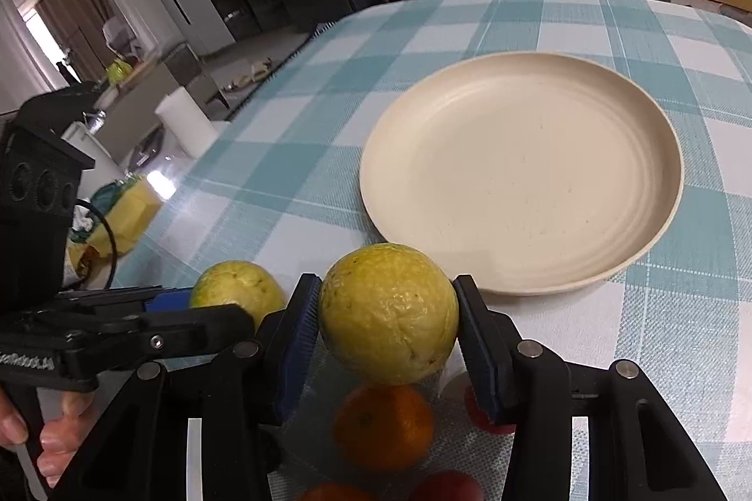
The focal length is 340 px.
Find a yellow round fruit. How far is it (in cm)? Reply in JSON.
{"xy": [387, 309], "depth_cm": 9.4}
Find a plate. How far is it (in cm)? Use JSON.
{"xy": [534, 172], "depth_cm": 19.6}
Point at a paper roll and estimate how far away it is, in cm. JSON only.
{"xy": [177, 109], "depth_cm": 53.4}
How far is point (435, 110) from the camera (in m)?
0.26
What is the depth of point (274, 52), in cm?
231.7
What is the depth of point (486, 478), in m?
0.11
